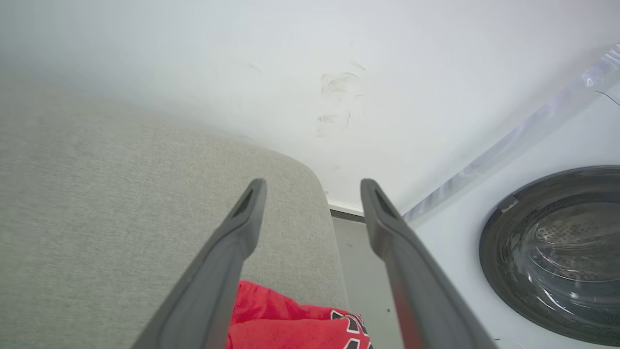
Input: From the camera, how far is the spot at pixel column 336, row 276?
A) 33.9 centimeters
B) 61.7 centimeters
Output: A) 33.9 centimeters
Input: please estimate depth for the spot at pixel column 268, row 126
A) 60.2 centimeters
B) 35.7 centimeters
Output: A) 60.2 centimeters
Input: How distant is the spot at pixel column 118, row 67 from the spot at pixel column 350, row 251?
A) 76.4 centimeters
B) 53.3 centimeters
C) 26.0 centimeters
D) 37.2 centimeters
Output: A) 76.4 centimeters
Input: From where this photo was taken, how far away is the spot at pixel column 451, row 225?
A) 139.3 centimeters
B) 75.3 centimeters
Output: B) 75.3 centimeters
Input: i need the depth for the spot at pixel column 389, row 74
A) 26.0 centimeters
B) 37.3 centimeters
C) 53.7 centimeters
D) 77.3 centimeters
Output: C) 53.7 centimeters
